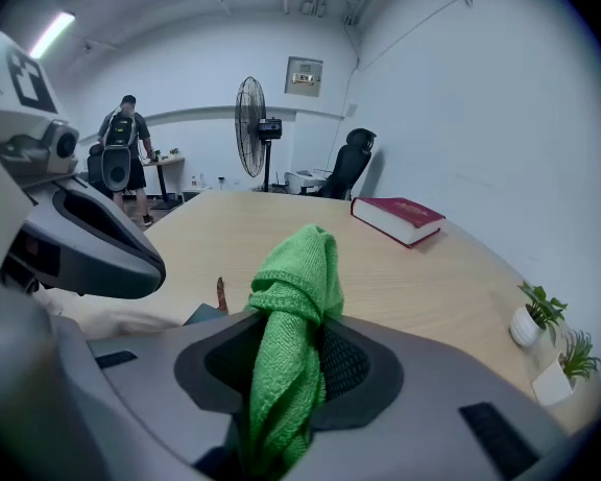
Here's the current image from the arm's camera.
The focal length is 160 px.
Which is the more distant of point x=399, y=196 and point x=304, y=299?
point x=399, y=196
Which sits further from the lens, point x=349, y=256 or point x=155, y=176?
point x=155, y=176
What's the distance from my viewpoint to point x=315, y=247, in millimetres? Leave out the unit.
99
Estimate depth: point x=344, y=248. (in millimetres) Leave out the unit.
255
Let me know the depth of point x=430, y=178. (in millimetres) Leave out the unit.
741
